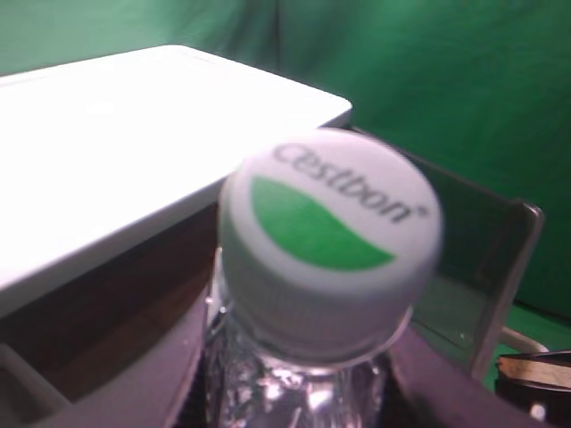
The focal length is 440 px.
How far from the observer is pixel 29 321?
20.5 centimetres

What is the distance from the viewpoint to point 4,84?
37.5 centimetres

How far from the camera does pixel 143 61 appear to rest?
0.465m

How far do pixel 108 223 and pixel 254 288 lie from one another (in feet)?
0.582

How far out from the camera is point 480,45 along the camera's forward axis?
0.483 meters

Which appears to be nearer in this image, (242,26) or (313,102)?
(313,102)

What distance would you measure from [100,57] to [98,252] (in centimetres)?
31.8

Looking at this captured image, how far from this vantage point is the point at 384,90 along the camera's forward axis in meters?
0.565

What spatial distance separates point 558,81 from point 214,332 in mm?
494

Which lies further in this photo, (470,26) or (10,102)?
(470,26)

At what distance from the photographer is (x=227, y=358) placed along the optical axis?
0.083m

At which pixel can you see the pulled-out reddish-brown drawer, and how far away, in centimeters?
(115, 293), 24.3 centimeters

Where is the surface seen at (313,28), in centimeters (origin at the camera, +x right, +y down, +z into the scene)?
(3.7, -22.8, 58.8)

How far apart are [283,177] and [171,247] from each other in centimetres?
20.3

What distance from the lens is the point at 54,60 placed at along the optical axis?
0.421 metres

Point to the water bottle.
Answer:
[331,223]

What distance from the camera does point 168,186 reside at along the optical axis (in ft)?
0.847

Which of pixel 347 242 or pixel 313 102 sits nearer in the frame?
pixel 347 242

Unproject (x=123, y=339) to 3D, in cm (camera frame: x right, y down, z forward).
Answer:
(-9.7, 8.4, 26.6)
